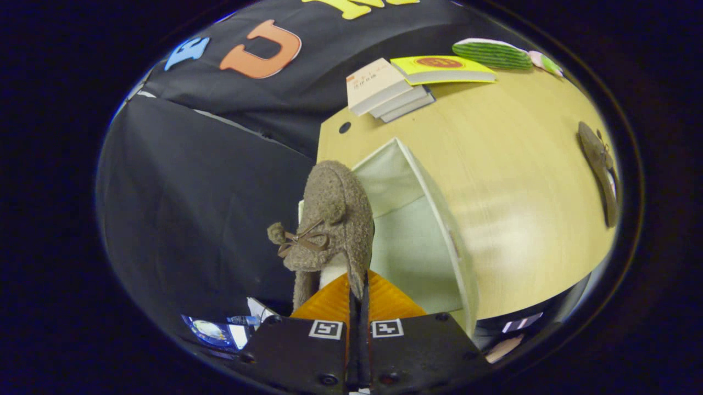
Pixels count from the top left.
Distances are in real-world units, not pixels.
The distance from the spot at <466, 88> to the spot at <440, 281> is 56 centimeters.
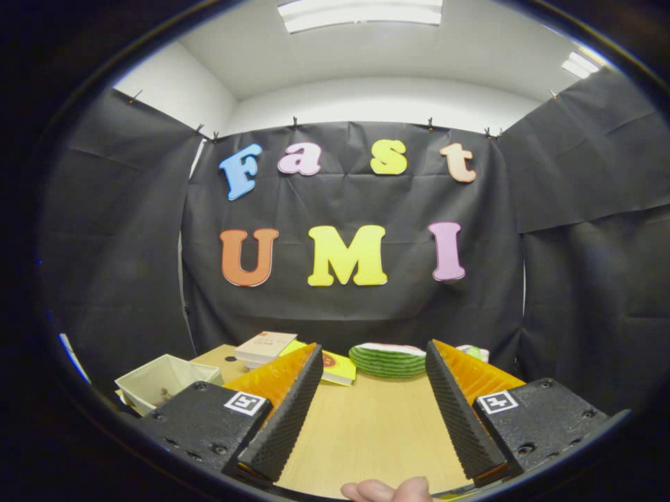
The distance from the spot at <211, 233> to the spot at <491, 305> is 150 centimeters.
